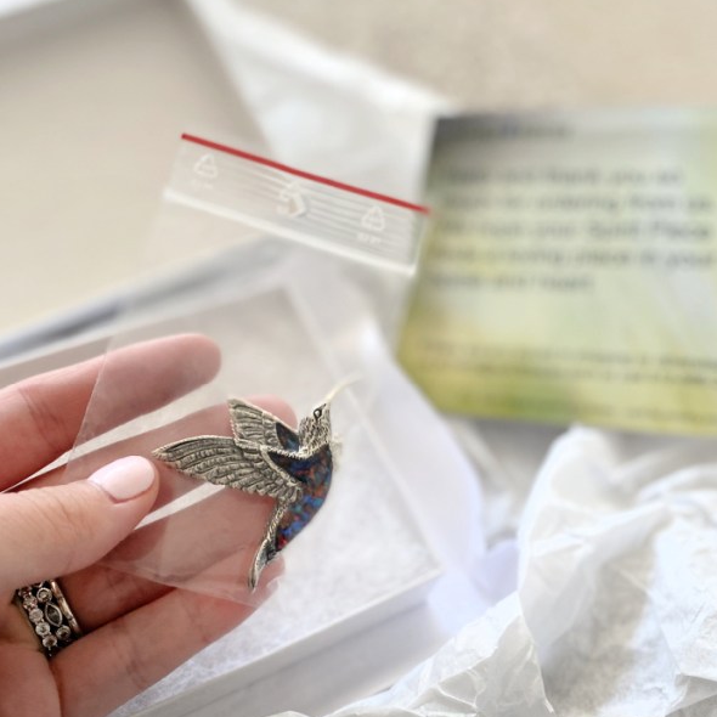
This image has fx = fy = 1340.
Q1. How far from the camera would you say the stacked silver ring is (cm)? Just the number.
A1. 33.9

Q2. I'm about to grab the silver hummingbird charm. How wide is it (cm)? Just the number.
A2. 4.4

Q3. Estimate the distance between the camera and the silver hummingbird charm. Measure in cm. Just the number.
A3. 34.1

